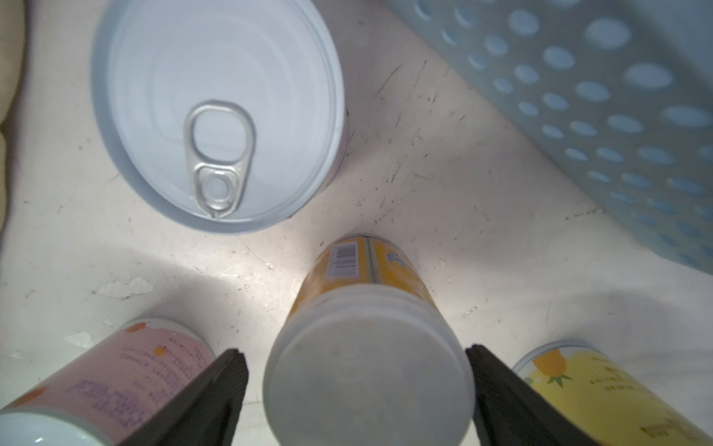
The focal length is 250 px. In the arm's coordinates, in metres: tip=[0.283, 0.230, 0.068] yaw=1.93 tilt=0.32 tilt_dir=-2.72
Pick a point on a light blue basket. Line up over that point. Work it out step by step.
Light blue basket: at (595, 71)
Where the gripper would land: (353, 361)
Offset right in the picture ≈ 0.074 m
Offset up in the picture ≈ 0.094 m
Picture right, in the arm's axes = (cos(yaw), sin(yaw)) = (cos(1.93), sin(1.93)) = (-0.352, 0.936)
Picture up, in the arm's axes = (-sin(yaw), cos(yaw)) = (-0.936, -0.352)
Move = offset right * picture right + offset up * picture up = 0.074 * (-0.352, 0.936) + 0.094 * (-0.936, -0.352) = (-0.114, 0.036) m
Target = tip + move = (0.283, 0.230) + (-0.114, 0.036) = (0.169, 0.266) m
Length of the move = sqrt((-0.114)^2 + 0.036^2) = 0.120 m
Lined up before the move (within 0.02 m)? 0.120 >= 0.02, so no
